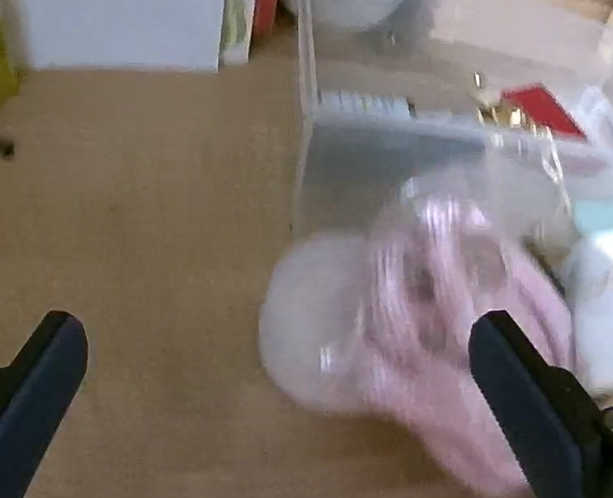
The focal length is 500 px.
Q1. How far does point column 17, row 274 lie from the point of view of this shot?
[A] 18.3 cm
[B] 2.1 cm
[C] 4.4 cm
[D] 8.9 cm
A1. A

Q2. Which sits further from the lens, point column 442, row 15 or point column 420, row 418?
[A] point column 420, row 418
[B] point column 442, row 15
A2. B

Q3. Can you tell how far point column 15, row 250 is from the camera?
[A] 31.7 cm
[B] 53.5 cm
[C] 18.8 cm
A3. C

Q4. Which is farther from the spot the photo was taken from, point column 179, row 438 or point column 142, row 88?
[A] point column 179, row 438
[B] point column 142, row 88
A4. B

